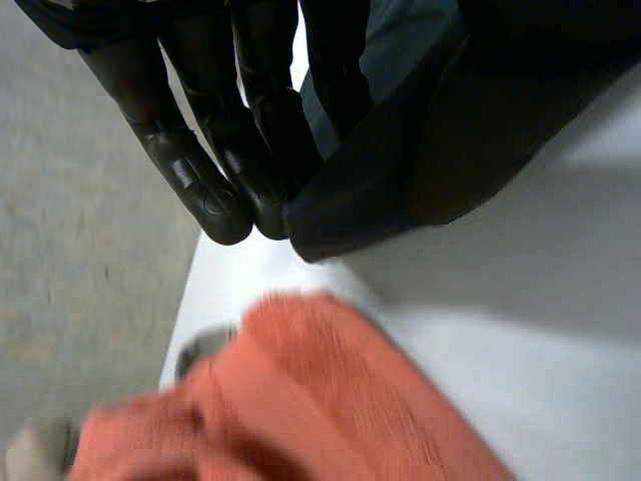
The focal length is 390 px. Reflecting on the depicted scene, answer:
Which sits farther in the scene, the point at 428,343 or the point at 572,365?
the point at 428,343

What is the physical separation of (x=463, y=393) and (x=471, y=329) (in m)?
0.02

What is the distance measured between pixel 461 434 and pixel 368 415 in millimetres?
35

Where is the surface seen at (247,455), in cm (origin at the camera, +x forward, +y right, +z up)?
(15.5, -2.9, -8.4)

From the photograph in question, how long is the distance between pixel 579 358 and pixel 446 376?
4.7 cm

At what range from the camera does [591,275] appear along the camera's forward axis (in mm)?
124

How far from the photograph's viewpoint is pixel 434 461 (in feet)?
0.44

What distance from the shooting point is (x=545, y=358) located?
126mm

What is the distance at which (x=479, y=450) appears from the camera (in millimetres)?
129

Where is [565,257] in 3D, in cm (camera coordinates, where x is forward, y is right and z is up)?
(13.2, 8.2, -0.4)

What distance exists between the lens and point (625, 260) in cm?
11.9

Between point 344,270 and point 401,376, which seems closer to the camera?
point 401,376

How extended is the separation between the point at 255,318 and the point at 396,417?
0.08 metres

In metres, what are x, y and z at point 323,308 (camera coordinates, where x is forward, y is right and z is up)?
(0.181, 0.001, -0.029)

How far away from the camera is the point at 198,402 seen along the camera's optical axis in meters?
0.18

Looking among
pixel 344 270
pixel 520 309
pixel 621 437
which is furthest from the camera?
pixel 344 270

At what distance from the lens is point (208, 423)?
16.7cm

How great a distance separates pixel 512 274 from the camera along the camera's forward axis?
0.14 meters

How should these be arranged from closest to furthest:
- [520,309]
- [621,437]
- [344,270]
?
[621,437] → [520,309] → [344,270]

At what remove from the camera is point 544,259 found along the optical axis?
0.450 ft

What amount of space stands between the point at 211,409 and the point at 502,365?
12.2 centimetres

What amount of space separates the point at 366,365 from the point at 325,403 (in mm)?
23

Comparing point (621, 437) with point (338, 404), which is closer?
point (621, 437)
